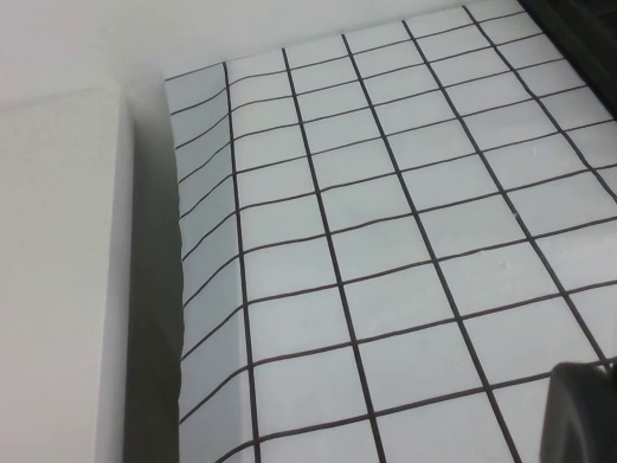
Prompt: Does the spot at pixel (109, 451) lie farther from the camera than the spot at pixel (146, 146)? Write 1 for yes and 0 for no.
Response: 0

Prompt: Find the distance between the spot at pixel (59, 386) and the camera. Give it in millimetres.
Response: 331 mm

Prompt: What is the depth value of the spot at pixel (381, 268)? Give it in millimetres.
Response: 346 mm

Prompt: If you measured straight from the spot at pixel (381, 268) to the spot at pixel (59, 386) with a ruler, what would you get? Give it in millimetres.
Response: 157 mm

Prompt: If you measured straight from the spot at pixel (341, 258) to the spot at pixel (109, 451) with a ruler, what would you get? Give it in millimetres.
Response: 137 mm

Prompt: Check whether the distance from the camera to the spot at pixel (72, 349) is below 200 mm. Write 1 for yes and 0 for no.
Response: 0

